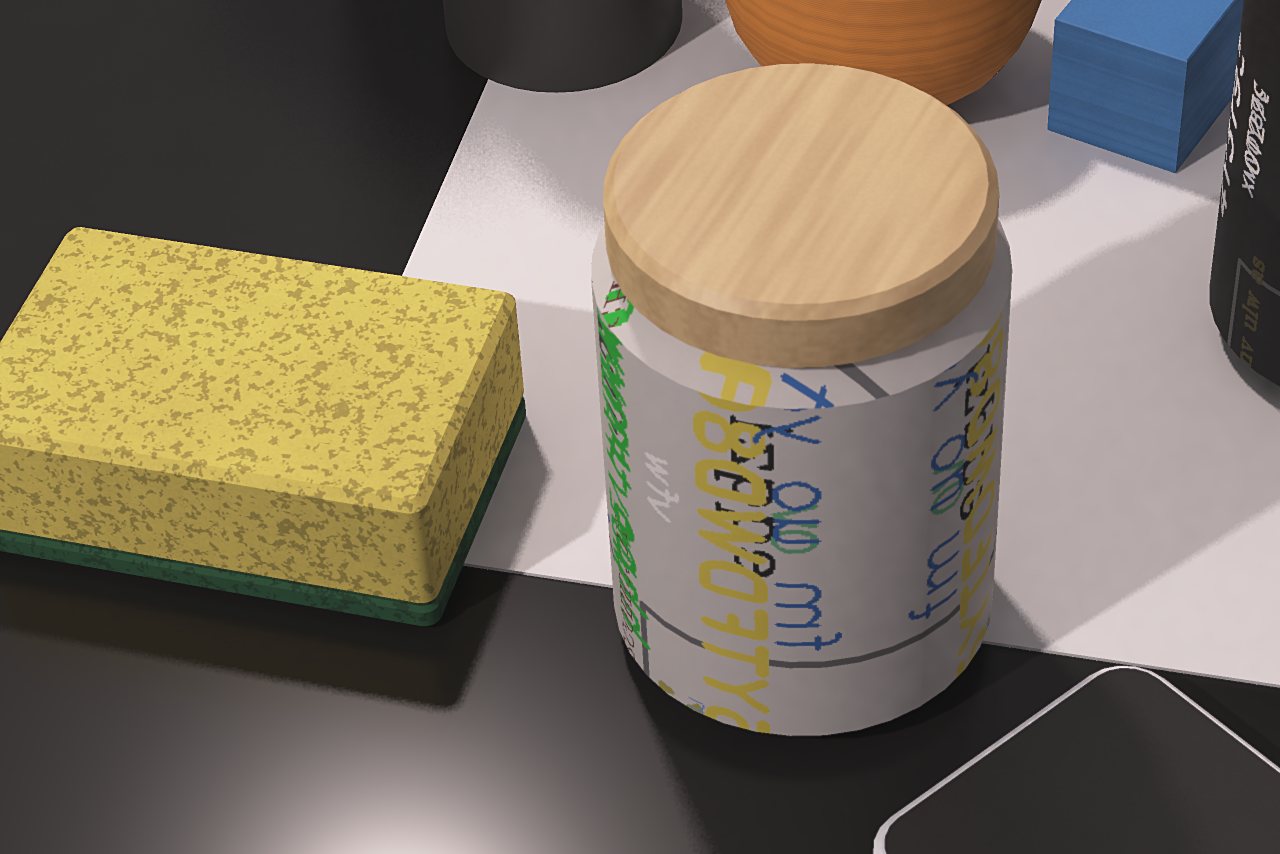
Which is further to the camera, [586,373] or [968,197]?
[586,373]

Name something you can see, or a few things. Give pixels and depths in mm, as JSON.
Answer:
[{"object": "sponge", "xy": [256, 423], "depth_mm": 616}, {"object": "cube", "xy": [1143, 74], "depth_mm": 701}]

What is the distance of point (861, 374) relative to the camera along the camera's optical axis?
52.9cm

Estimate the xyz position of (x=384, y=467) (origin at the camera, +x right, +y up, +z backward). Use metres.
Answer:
(-0.051, -0.008, -0.605)

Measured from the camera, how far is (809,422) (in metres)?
0.531

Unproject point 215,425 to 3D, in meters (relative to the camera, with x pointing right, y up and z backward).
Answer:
(-0.086, 0.000, -0.616)

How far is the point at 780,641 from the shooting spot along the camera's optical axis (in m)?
0.572

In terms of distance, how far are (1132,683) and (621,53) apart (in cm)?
22.9

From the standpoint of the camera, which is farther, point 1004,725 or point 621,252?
point 1004,725

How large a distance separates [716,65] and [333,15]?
0.101m

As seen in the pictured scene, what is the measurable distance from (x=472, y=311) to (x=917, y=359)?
13.5 centimetres

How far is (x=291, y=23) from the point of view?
77.3 centimetres

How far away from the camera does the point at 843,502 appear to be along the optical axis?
0.546 metres

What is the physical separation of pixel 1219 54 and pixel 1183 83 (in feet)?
0.068

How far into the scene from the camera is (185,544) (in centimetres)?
62.4

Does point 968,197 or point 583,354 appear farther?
point 583,354

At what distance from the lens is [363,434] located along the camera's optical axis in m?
0.612

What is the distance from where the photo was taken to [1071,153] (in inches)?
28.44
